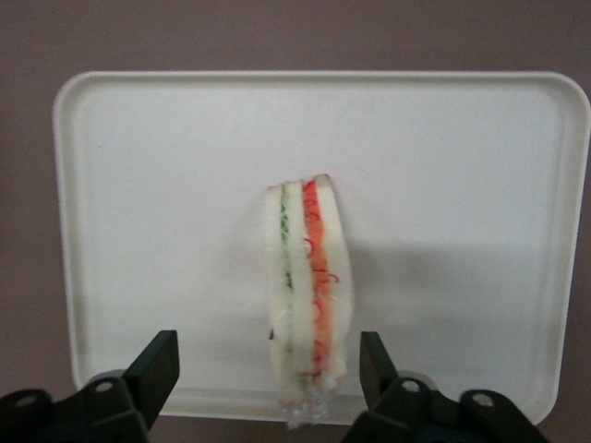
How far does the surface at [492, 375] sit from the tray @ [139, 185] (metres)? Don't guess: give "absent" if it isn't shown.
0.310 m.
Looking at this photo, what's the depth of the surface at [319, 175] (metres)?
0.263 m.
